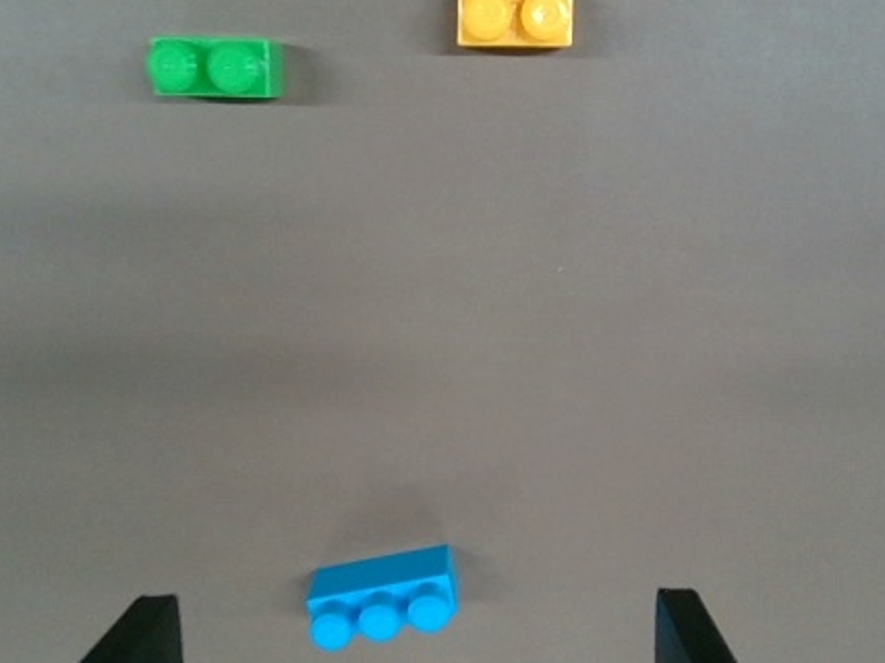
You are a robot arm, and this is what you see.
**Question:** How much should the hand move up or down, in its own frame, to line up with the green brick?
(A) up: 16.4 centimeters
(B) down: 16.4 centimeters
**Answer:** (A) up: 16.4 centimeters

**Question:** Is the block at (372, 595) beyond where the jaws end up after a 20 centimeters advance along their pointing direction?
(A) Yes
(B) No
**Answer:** (A) Yes

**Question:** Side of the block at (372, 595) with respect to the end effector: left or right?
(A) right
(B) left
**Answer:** (B) left

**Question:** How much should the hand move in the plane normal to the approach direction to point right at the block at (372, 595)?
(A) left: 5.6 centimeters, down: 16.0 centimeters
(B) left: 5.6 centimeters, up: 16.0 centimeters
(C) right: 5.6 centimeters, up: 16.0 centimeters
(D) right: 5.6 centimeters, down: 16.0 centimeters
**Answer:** (A) left: 5.6 centimeters, down: 16.0 centimeters

